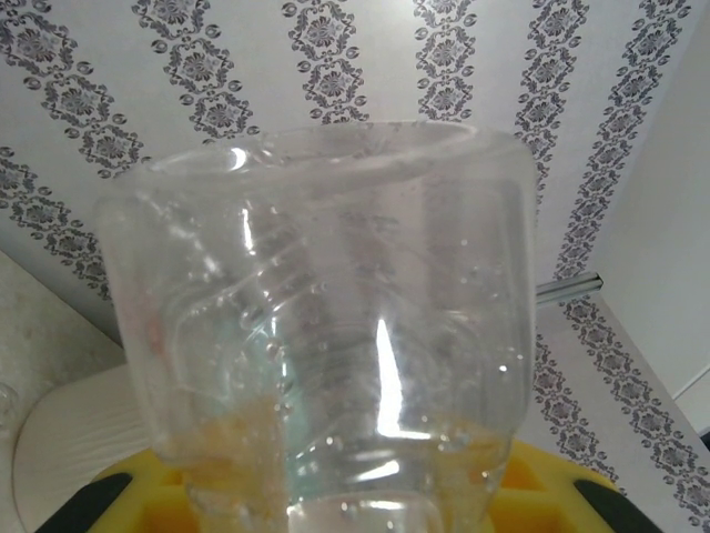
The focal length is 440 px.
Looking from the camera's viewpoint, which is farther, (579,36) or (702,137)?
(702,137)

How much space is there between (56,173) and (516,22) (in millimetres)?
564

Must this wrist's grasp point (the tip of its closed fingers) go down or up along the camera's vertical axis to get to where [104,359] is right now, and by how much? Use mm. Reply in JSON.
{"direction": "down", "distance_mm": 113}

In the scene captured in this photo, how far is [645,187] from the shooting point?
2.366 ft

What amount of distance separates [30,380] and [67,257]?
0.562 feet

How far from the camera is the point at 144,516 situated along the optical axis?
54 millimetres

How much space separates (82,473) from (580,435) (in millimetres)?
776

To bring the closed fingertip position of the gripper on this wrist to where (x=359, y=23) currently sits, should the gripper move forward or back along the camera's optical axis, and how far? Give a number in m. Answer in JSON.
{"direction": "forward", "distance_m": 0.363}

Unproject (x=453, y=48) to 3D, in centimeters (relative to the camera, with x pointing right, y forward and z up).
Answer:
(12.1, 49.8, 25.5)

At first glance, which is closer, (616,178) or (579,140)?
(579,140)

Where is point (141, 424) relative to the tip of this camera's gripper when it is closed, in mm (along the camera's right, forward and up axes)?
(-232, 392, -139)

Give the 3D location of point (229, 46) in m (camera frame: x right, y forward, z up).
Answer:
(-0.122, 0.447, 0.231)

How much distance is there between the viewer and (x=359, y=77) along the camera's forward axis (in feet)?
1.650

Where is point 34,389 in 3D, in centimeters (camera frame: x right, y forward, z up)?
(-40.4, 55.8, -15.4)

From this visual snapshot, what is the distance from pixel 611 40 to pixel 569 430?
0.631 m

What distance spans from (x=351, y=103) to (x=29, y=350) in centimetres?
52.1

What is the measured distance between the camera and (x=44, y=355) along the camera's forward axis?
588 mm

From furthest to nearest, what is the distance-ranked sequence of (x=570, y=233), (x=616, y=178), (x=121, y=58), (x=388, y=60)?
(x=570, y=233), (x=616, y=178), (x=388, y=60), (x=121, y=58)

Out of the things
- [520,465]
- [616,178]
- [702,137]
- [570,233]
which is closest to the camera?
[520,465]

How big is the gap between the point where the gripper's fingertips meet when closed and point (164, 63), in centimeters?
47.0

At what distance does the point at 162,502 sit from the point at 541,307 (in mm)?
991

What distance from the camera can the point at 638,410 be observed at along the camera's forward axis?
0.782m

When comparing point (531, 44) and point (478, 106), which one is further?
point (478, 106)

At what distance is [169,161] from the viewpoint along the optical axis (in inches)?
20.99

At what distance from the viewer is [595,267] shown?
0.929 metres

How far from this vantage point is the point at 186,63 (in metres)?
0.452

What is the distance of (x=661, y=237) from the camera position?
737 mm
